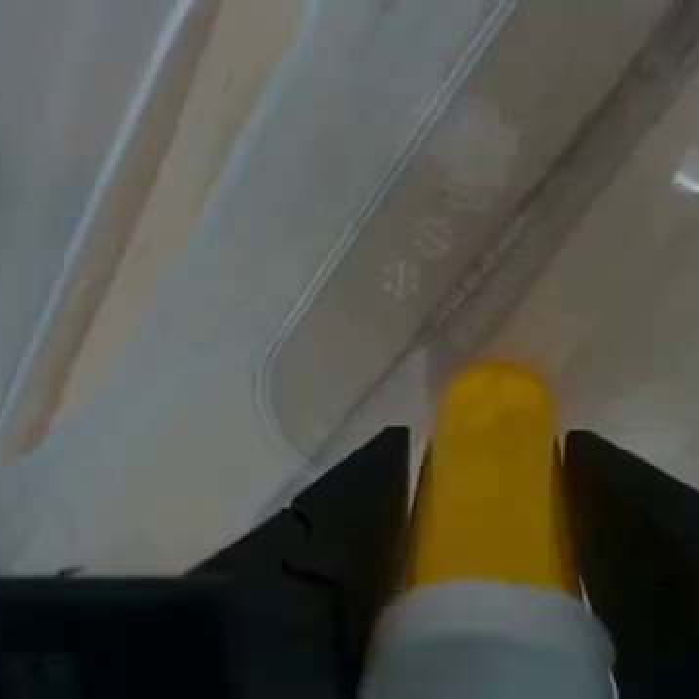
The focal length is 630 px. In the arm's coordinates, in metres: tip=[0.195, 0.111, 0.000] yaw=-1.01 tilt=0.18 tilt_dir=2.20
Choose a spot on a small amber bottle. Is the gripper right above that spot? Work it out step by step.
Small amber bottle: at (484, 476)
Where the gripper would land: (506, 429)
Error right in the picture ≈ 0.001 m
Error up in the picture ≈ 0.015 m (as if seen from straight overhead; perspective puts the point's pixel below the landing spot)
Picture right, in the arm's axes = (cos(yaw), sin(yaw)) = (cos(-1.01), sin(-1.01)) = (0.532, -0.847)
Picture up, in the arm's axes = (-sin(yaw), cos(yaw)) = (0.847, 0.532)
Move = error right × picture right + error up × picture up = 0.001 × (0.532, -0.847) + 0.015 × (0.847, 0.532) = (0.013, 0.007) m
Target = tip + move = (0.195, 0.111) + (0.013, 0.007) = (0.208, 0.118) m
Length of the move = √(0.013² + 0.007²) = 0.015 m
Lined up (within 0.02 m)? 0.015 < 0.02, so yes
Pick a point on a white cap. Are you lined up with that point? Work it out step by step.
White cap: at (492, 637)
Where the gripper would land: (506, 429)
Error right in the picture ≈ 0.004 m
Error up in the picture ≈ 0.016 m (as if seen from straight overhead; perspective puts the point's pixel below the landing spot)
Picture right, in the arm's axes = (cos(yaw), sin(yaw)) = (cos(-1.01), sin(-1.01)) = (0.532, -0.847)
Picture up, in the arm's axes = (-sin(yaw), cos(yaw)) = (0.847, 0.532)
Move = error right × picture right + error up × picture up = 0.004 × (0.532, -0.847) + 0.016 × (0.847, 0.532) = (0.016, 0.005) m
Target = tip + move = (0.195, 0.111) + (0.016, 0.005) = (0.211, 0.116) m
Length of the move = √(0.016² + 0.005²) = 0.017 m
Lined up (within 0.02 m)? 0.017 < 0.02, so yes
